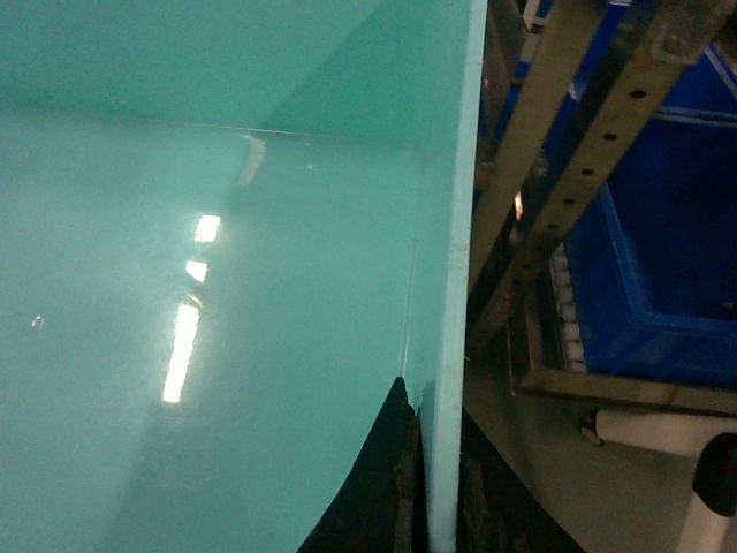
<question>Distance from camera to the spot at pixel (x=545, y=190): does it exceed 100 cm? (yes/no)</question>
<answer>no</answer>
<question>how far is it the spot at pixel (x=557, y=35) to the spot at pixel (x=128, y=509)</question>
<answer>43.0 cm</answer>
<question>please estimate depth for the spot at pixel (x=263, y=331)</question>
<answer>17.9 cm</answer>
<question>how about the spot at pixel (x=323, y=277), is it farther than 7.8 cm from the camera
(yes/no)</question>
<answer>yes</answer>
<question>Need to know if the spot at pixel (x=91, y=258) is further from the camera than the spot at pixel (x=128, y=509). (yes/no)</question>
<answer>yes</answer>
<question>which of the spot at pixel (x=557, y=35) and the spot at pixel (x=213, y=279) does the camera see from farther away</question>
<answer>the spot at pixel (x=557, y=35)</answer>
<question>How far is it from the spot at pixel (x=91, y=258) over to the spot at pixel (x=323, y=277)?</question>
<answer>9.5 cm</answer>
